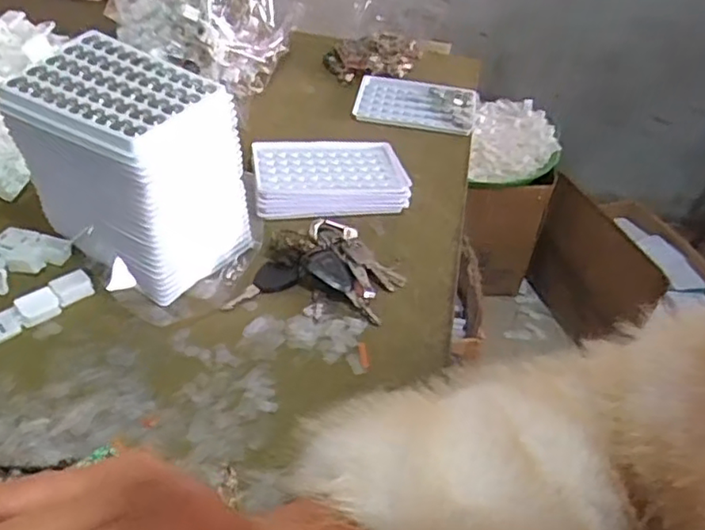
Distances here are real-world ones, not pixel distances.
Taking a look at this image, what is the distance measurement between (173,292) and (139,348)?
49mm

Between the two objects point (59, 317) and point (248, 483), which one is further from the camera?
point (59, 317)

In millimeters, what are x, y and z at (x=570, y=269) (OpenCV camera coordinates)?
(485, 11, 1394)

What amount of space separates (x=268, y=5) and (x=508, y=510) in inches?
23.24

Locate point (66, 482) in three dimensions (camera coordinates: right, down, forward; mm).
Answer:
(-95, 72, 206)

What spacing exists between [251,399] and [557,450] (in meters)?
0.183

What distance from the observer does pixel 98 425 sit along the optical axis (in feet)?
1.191

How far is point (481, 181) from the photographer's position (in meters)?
1.272

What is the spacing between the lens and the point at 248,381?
397 mm

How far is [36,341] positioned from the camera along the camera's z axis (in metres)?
0.413

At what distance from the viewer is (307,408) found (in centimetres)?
38.2

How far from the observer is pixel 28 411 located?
0.369 m

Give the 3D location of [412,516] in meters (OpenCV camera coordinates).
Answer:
(0.024, 0.101, 0.251)

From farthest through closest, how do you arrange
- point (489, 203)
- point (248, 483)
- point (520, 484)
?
point (489, 203) → point (248, 483) → point (520, 484)

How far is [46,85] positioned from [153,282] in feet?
0.474

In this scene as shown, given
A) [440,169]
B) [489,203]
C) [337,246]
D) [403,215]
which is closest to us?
[337,246]

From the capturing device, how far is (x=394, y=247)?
0.507m

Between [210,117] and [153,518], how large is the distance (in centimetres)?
29.0

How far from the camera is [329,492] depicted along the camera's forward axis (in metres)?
0.267

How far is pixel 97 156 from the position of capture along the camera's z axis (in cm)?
38.1

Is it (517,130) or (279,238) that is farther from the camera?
(517,130)

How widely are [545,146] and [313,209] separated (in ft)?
3.145

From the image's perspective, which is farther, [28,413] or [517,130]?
[517,130]
